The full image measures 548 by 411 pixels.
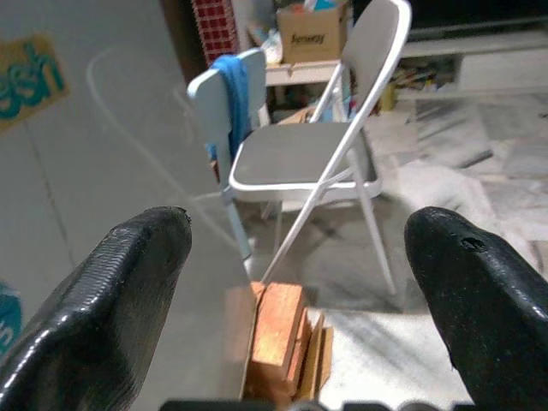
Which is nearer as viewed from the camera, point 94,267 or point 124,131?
point 94,267

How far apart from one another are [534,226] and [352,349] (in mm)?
784

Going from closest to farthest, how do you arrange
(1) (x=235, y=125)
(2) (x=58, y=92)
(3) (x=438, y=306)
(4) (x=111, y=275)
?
(4) (x=111, y=275)
(3) (x=438, y=306)
(2) (x=58, y=92)
(1) (x=235, y=125)

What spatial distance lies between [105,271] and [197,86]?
89.0cm

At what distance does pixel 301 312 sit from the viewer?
0.864 metres

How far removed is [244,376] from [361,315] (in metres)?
0.442

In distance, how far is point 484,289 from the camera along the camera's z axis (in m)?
0.069

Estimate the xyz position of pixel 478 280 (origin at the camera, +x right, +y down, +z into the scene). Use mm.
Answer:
(41, 15, 71)

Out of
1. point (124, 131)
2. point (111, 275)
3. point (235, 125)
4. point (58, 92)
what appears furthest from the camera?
point (235, 125)

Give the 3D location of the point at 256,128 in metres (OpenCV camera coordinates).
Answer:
(-0.066, -0.248, 1.132)

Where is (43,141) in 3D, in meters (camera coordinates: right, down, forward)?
(-0.178, -0.049, 0.266)

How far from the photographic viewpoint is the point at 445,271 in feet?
0.270

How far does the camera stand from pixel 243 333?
0.706 metres

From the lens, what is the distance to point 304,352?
2.842 ft

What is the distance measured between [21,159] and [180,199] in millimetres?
242

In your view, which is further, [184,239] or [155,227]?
[184,239]

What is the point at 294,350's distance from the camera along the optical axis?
80.4 cm

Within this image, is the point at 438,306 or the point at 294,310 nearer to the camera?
the point at 438,306

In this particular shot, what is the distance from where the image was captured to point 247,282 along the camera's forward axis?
0.765m

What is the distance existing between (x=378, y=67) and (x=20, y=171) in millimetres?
632

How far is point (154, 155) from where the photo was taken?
1.389 feet

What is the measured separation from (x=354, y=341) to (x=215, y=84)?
78.5cm

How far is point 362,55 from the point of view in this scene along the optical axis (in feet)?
2.750
